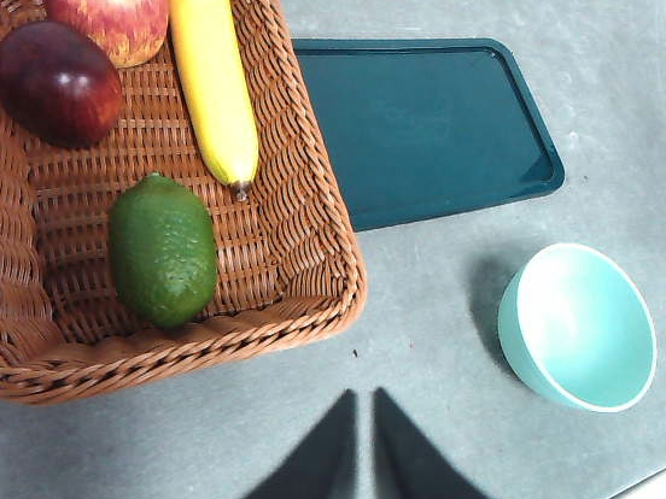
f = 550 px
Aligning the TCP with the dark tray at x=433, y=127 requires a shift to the right.
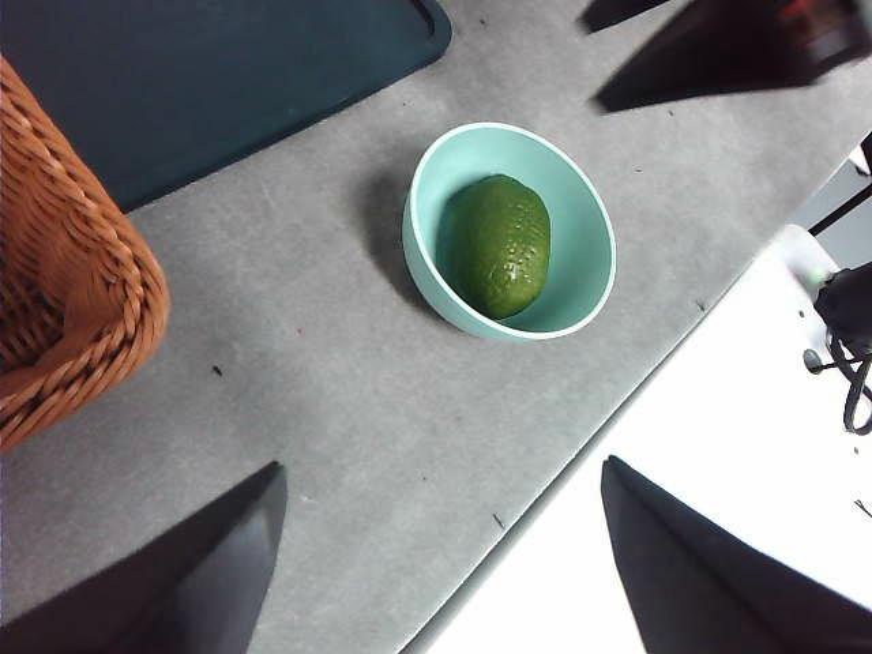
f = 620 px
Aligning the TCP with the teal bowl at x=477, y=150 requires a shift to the right.
